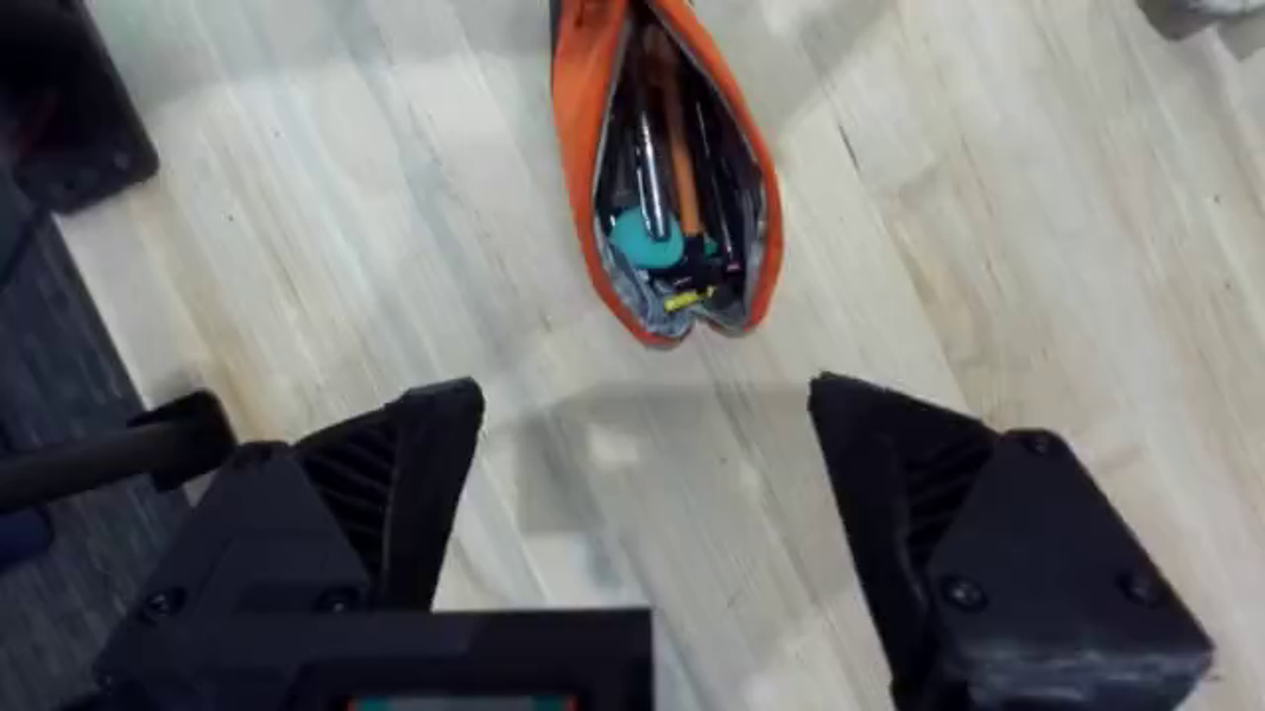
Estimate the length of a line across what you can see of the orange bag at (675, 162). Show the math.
Real size ≈ 9.5 cm
Edges: (567, 180), (766, 147)
Apparent size = √((766 − 567)² + (180 − 147)²) = 202 px
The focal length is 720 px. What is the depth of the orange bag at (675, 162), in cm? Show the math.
Distance = focal length × real size / apparent size = 720 × 9.5 / 202 = 33.9 cm
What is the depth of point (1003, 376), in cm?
44.0
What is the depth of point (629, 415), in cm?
43.6
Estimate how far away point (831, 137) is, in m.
0.44
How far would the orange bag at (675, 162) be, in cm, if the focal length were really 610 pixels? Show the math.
Distance = focal length × real size / apparent size = 610 × 9.5 / 202 = 28.7 cm
